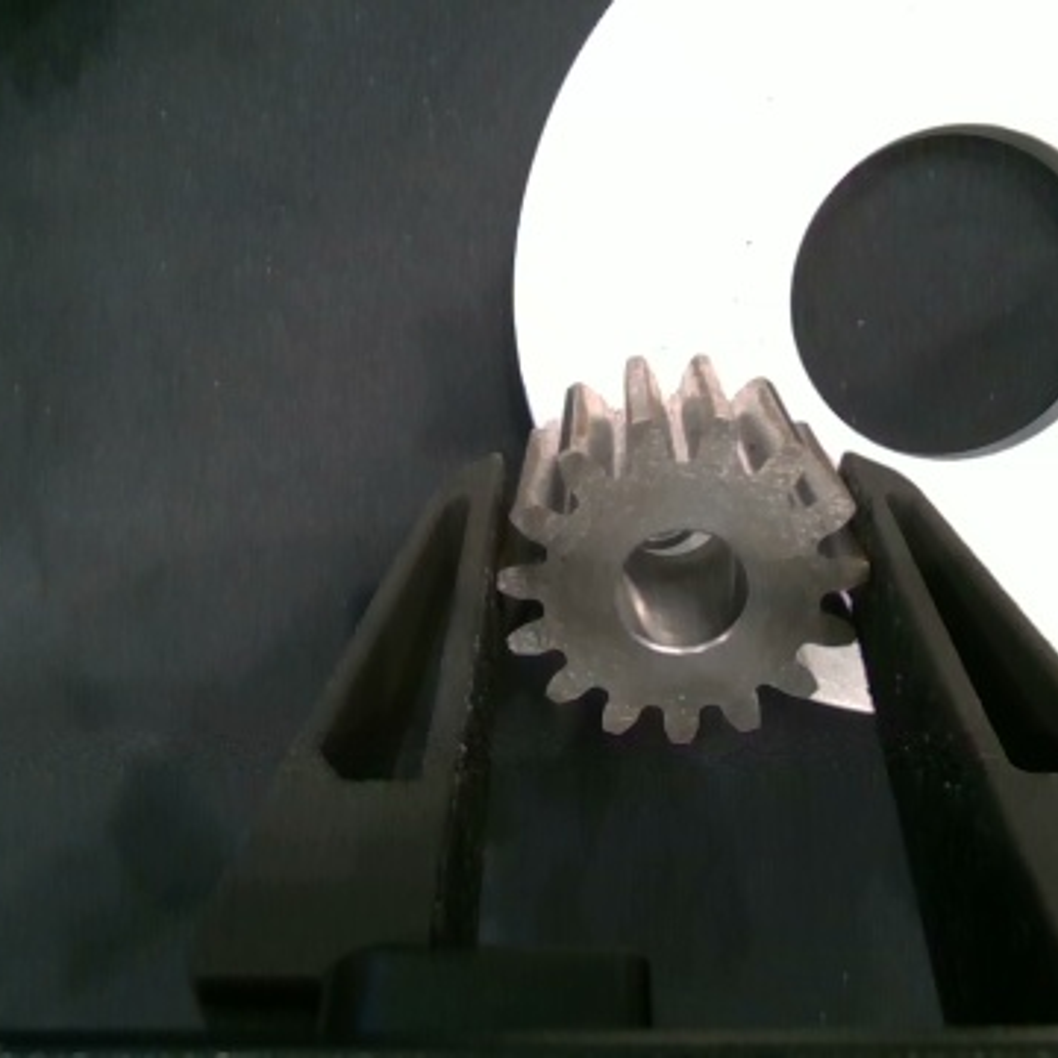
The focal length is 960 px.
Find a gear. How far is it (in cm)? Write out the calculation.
Location: (680, 495)
Edges: (513, 519), (863, 580)
Span in pixels = sqrt((863 - 513)^2 + (580 - 519)^2) = 355 px
True span ≈ 3.9 cm
Depth = focal length * true span / span in pixels = 960 * 3.9 / 355 = 10.5 cm
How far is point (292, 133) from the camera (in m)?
0.159
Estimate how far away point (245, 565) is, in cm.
17.3
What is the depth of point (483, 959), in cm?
6.0
